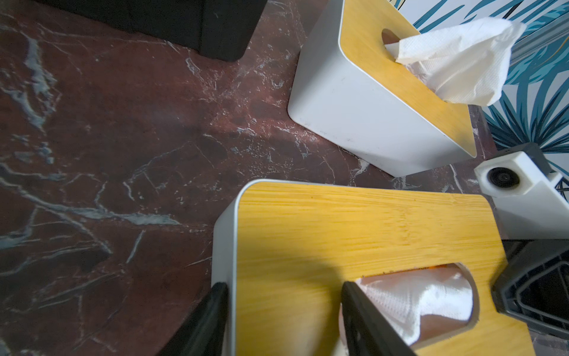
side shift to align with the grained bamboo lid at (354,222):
Right 38 mm.
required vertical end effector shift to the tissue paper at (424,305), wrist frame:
Down 22 mm.
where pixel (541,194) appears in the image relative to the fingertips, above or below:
Above.
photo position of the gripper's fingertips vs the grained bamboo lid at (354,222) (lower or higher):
Lower.
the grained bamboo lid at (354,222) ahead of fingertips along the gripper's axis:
25 mm.
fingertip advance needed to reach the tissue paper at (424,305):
7 mm.
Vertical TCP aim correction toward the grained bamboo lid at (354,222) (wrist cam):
Up.
